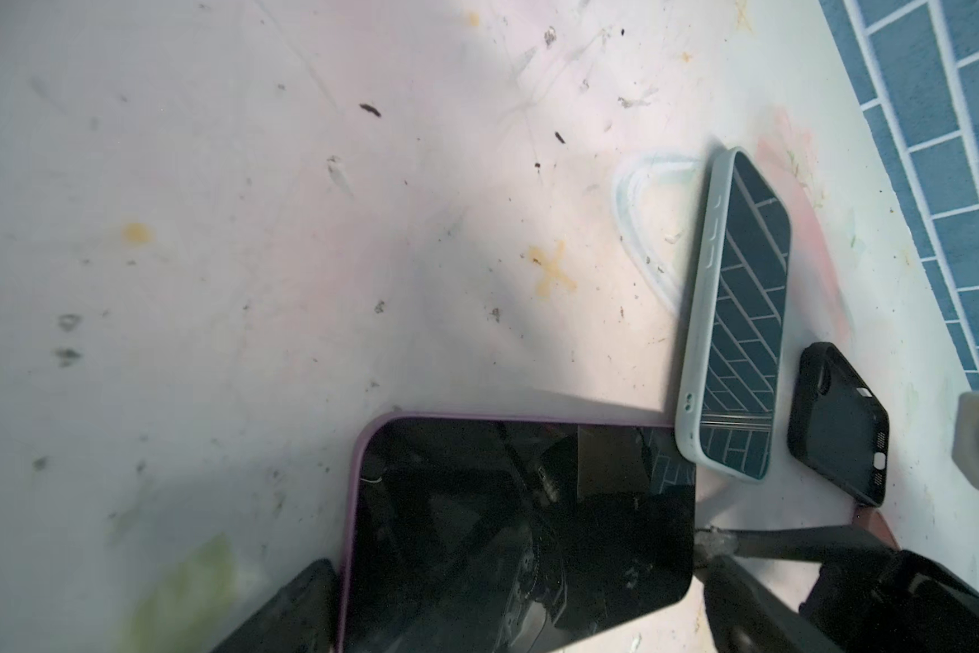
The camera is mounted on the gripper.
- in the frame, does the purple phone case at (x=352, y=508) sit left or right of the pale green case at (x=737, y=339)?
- Left
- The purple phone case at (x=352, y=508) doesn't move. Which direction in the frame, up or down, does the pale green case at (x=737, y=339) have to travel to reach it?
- Down
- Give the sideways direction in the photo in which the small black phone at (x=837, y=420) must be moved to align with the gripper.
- Left
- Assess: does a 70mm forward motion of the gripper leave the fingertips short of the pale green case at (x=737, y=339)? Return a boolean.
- True
